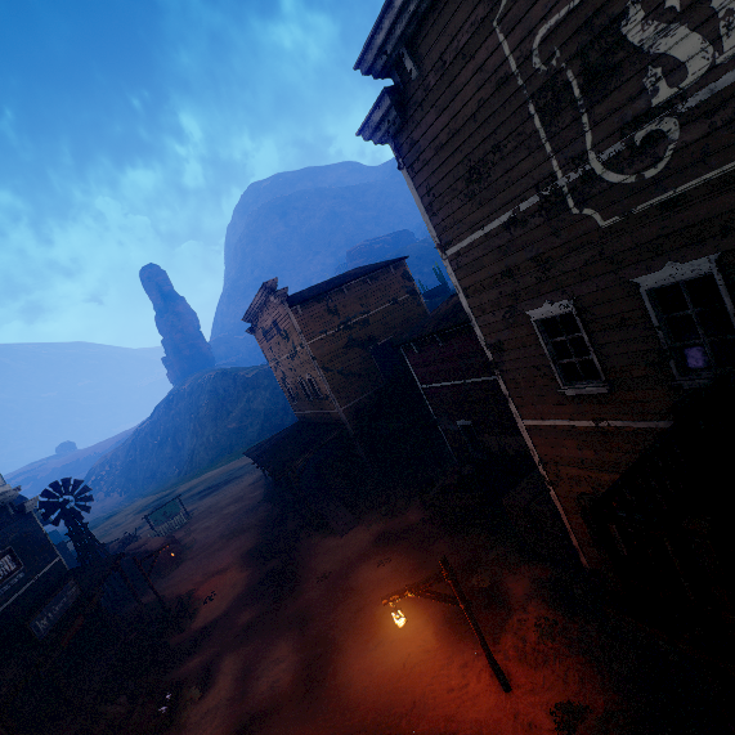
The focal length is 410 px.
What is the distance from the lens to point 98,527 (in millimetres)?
58167

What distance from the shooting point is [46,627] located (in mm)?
14318

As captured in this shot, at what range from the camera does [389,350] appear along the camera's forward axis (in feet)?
103

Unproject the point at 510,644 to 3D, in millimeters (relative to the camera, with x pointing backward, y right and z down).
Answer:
(-9899, 3471, 6739)

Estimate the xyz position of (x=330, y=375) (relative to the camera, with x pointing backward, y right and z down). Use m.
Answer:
(-22.43, -2.03, 0.44)

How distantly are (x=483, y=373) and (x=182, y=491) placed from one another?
5086 cm

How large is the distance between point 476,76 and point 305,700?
48.8 ft

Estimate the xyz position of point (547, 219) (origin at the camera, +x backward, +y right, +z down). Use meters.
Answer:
(-6.37, 2.81, -2.30)

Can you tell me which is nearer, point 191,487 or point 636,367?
point 636,367

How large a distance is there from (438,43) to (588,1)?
2.51 metres

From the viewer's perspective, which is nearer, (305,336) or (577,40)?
(577,40)

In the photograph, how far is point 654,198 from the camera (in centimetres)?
507

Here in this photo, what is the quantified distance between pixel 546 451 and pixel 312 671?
9711mm

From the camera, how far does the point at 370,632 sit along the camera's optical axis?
12596 mm

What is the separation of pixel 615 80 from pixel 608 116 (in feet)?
1.22

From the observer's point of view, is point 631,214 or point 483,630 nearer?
point 631,214

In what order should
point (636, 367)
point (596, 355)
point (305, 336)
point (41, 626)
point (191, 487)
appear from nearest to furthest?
point (636, 367), point (596, 355), point (41, 626), point (305, 336), point (191, 487)

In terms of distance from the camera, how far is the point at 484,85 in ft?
20.6

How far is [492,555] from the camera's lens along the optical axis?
1303 cm

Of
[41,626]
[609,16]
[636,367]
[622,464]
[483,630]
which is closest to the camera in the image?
[609,16]

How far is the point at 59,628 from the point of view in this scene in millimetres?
14489

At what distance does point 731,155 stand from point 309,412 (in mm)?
25262

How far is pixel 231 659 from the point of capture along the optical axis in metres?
14.7
